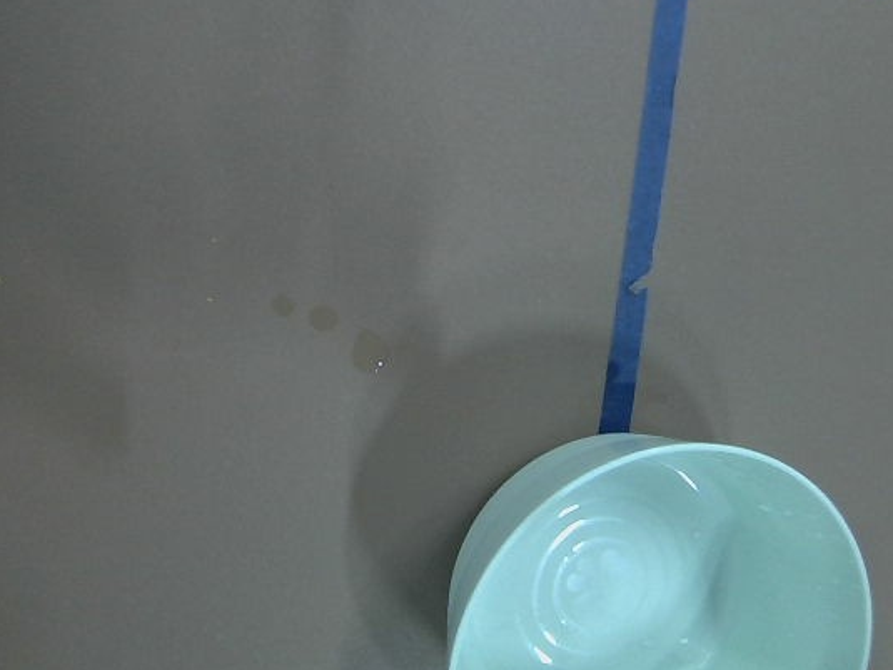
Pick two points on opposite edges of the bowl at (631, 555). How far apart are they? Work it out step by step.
Actual span: about 10.6 cm
Edges: (459, 555), (860, 555)
Apparent span = 860 - 459 = 401 px
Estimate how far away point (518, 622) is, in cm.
22.8
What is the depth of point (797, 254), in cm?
23.7
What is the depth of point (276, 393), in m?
0.21
